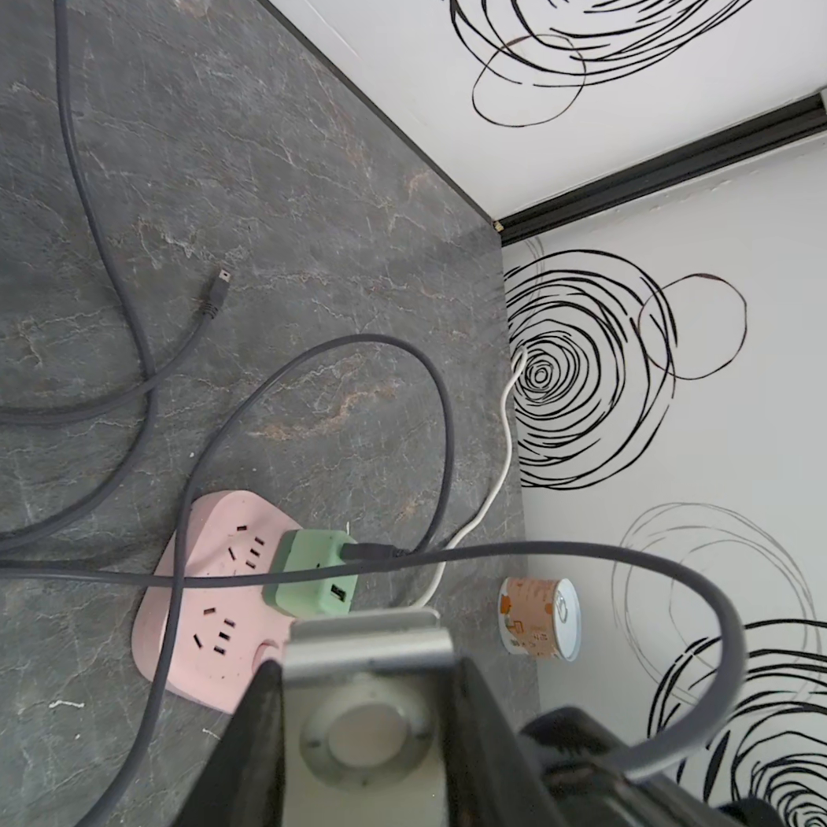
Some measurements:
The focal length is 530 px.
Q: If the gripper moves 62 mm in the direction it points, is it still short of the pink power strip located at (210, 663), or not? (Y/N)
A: Y
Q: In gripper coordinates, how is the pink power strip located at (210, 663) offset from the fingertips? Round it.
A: The gripper should go 8 cm to the left, 15 cm down and 11 cm forward.
